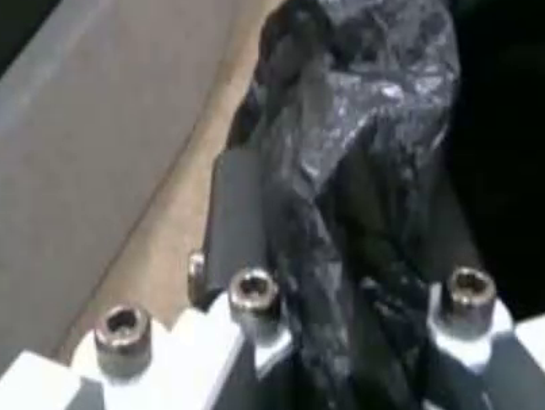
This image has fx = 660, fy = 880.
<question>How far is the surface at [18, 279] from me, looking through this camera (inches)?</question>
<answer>20.2 in.</answer>
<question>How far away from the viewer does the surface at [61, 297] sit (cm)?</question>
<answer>56.2 cm.</answer>
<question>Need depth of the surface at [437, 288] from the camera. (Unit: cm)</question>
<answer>9.9 cm.</answer>
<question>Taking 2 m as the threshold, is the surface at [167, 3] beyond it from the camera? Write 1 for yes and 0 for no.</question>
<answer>0</answer>
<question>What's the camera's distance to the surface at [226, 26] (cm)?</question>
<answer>79.3 cm.</answer>
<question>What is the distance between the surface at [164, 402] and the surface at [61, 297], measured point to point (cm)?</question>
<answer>51.3 cm.</answer>
